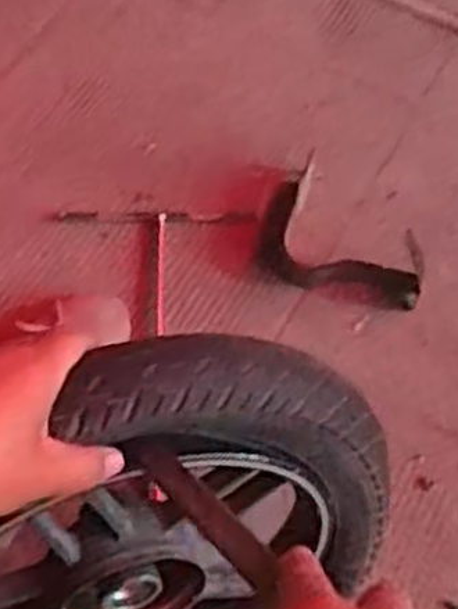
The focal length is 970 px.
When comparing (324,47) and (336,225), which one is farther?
(324,47)

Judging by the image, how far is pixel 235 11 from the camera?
1.061 m

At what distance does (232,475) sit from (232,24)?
614mm

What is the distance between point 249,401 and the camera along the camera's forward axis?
539mm

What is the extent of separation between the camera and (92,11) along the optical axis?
3.488ft

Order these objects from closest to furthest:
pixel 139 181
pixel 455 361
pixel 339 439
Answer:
1. pixel 339 439
2. pixel 455 361
3. pixel 139 181

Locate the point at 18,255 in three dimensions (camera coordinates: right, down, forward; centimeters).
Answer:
(-19.6, -4.7, 92.4)

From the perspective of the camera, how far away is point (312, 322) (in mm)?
875

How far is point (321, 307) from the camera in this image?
878 mm

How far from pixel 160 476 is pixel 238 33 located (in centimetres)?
65.6

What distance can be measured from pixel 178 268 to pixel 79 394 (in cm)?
41.3

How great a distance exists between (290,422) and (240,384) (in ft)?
0.149

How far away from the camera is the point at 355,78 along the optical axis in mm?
1005

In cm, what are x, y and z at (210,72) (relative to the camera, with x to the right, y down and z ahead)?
(-2.1, -24.8, 102.0)

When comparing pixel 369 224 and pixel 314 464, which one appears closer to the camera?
pixel 314 464

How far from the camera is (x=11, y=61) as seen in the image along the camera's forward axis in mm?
1038

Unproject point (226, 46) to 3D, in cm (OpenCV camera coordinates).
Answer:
(-0.3, -28.2, 103.9)

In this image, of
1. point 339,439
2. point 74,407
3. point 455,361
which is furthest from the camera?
point 455,361

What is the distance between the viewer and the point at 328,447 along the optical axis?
586 millimetres

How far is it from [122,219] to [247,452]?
0.423m

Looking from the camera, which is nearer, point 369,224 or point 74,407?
point 74,407

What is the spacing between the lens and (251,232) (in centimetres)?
92.1

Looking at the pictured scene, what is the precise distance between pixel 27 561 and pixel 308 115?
0.544 metres
